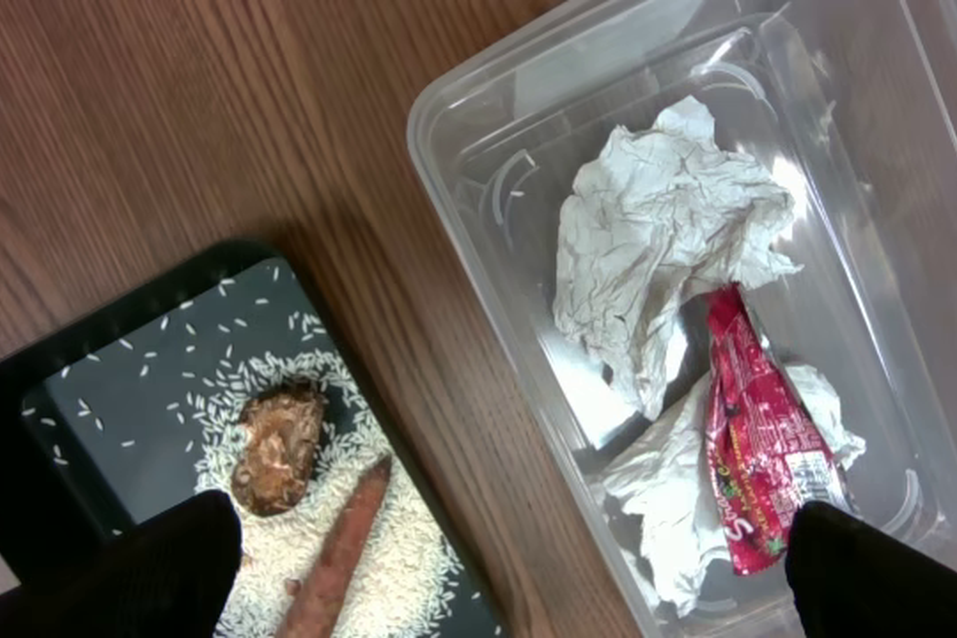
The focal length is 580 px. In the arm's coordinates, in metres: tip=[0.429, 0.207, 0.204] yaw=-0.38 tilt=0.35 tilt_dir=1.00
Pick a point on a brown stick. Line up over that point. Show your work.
Brown stick: pixel (314, 610)
Spot straight below the gripper: (486, 338)
Error right in the image ≈ -0.087 m
Error up in the image ≈ -0.134 m
Image right, in the arm's axes = (cos(yaw), sin(yaw)) = (cos(-0.38), sin(-0.38)) = (0.929, -0.371)
Image up, in the arm's axes = (-sin(yaw), cos(yaw)) = (0.371, 0.929)
Move = error right × image right + error up × image up = -0.087 × (0.929, -0.371) + (-0.134) × (0.371, 0.929) = (-0.131, -0.092) m
Target = tip + move = (0.429, 0.207) + (-0.131, -0.092) = (0.298, 0.115) m
Length of the move = √((-0.131)² + (-0.092)²) = 0.160 m
Lined up already (within 0.02 m)? 0.160 ≥ 0.02, so no
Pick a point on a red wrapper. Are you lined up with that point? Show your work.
Red wrapper: pixel (771, 466)
Spot straight below the gripper: (486, 338)
Error right in the image ≈ 0.135 m
Error up in the image ≈ -0.055 m
Image right, in the arm's axes = (cos(yaw), sin(yaw)) = (cos(-0.38), sin(-0.38)) = (0.929, -0.371)
Image up, in the arm's axes = (-sin(yaw), cos(yaw)) = (0.371, 0.929)
Move = error right × image right + error up × image up = 0.135 × (0.929, -0.371) + (-0.055) × (0.371, 0.929) = (0.105, -0.101) m
Target = tip + move = (0.429, 0.207) + (0.105, -0.101) = (0.534, 0.106) m
Length of the move = √(0.105² + (-0.101)²) = 0.146 m
Lined up (within 0.02 m)? 0.146 ≥ 0.02, so no
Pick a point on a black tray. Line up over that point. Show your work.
Black tray: pixel (50, 507)
Spot straight below the gripper: (486, 338)
Error right in the image ≈ -0.226 m
Error up in the image ≈ -0.088 m
Image right, in the arm's axes = (cos(yaw), sin(yaw)) = (cos(-0.38), sin(-0.38)) = (0.929, -0.371)
Image up, in the arm's axes = (-sin(yaw), cos(yaw)) = (0.371, 0.929)
Move = error right × image right + error up × image up = -0.226 × (0.929, -0.371) + (-0.088) × (0.371, 0.929) = (-0.243, 0.002) m
Target = tip + move = (0.429, 0.207) + (-0.243, 0.002) = (0.186, 0.209) m
Length of the move = √((-0.243)² + 0.002²) = 0.243 m
Lined up already (within 0.02 m)? 0.243 ≥ 0.02, so no
